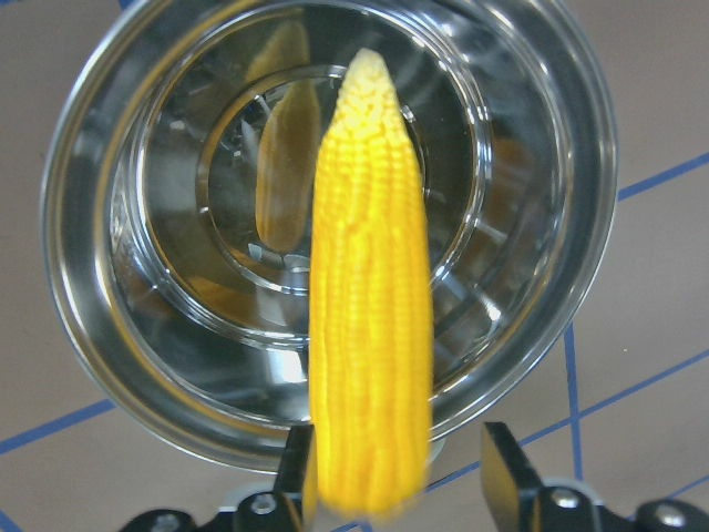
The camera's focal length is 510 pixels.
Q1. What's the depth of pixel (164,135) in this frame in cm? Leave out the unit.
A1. 25.3

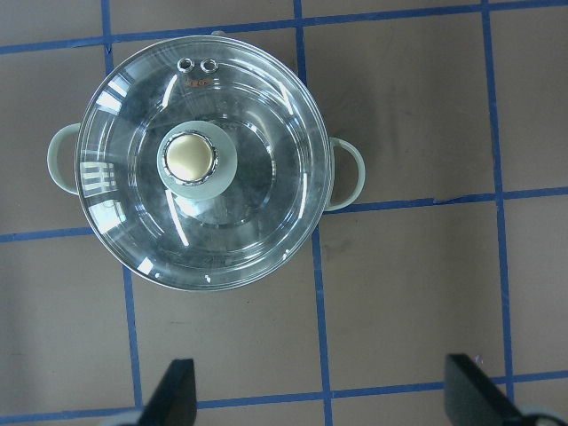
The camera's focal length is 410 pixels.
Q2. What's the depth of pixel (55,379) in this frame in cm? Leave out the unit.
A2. 52.9

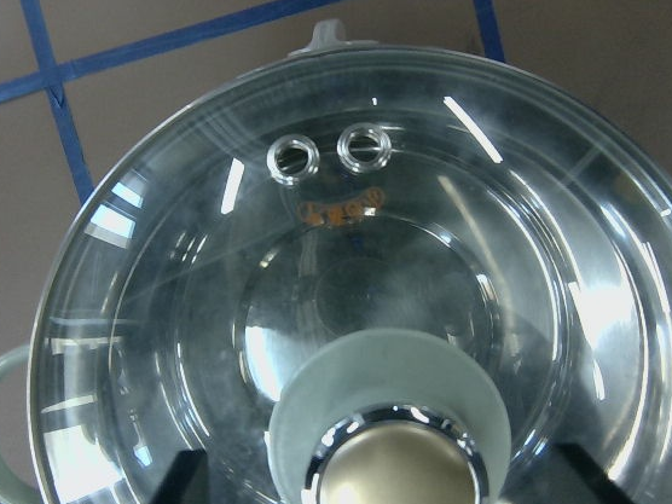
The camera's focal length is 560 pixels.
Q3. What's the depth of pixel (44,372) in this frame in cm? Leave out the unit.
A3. 18.6

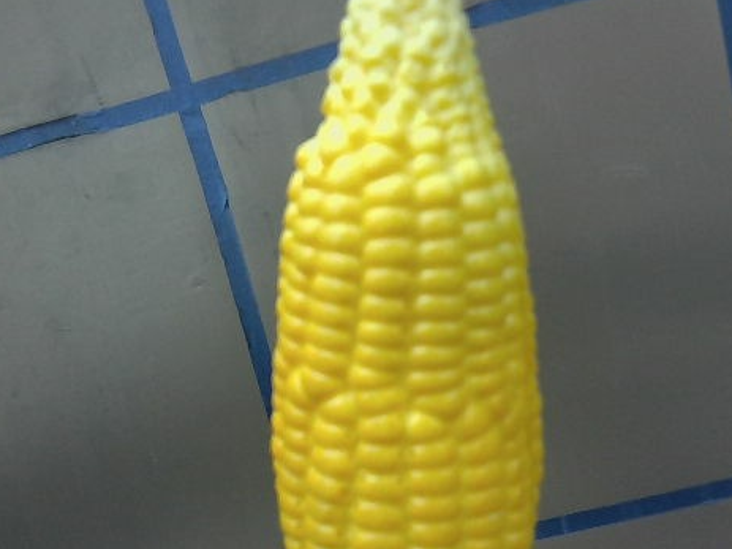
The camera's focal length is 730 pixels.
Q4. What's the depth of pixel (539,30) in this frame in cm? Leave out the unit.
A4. 32.1

